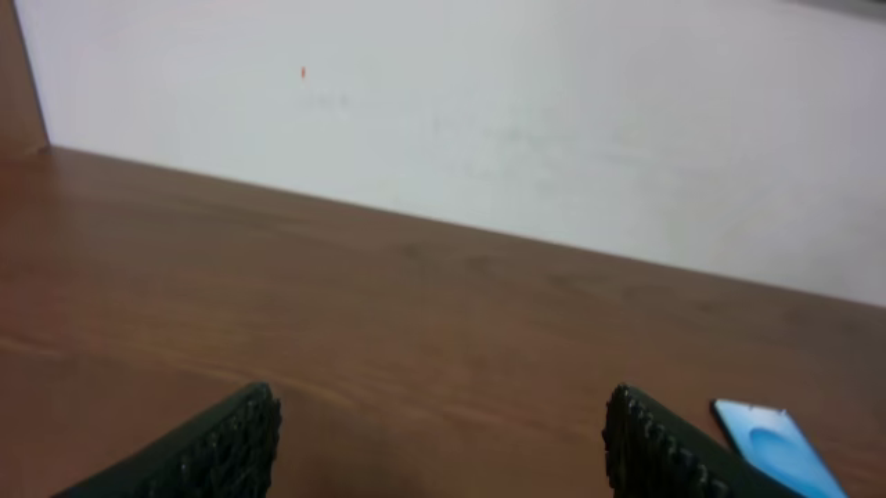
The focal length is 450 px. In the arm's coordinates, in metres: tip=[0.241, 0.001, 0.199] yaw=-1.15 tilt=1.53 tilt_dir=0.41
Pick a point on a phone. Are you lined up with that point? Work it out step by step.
Phone: pixel (775, 446)
Spot straight below the gripper: below the image
Error right in the image ≈ 0.328 m
Error up in the image ≈ 0.187 m
Image right, in the arm's axes = (cos(yaw), sin(yaw)) = (cos(-1.15), sin(-1.15)) = (0.408, -0.913)
Image up, in the arm's axes = (-sin(yaw), cos(yaw)) = (0.913, 0.408)
Move = error right · image right + error up · image up = 0.328 · (0.408, -0.913) + 0.187 · (0.913, 0.408) = (0.305, -0.223) m
Target = tip + move = (0.241, 0.001) + (0.305, -0.223) = (0.546, -0.222) m
Distance to move = √(0.305² + (-0.223)²) = 0.378 m
Lined up (within 0.02 m)? 0.378 ≥ 0.02, so no
